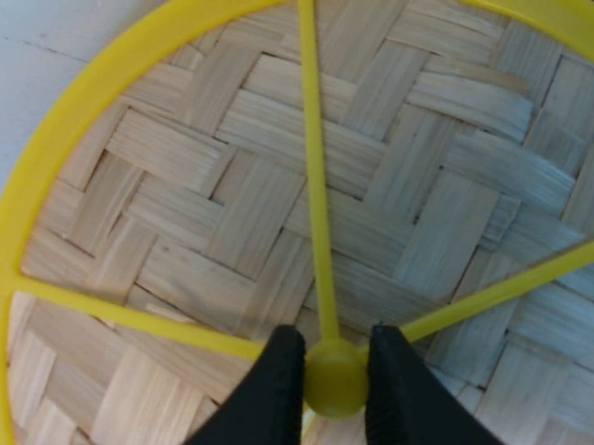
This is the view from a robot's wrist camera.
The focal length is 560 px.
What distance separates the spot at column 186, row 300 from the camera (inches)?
5.4

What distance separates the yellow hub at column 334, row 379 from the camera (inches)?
4.4

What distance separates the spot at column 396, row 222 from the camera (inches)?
5.2

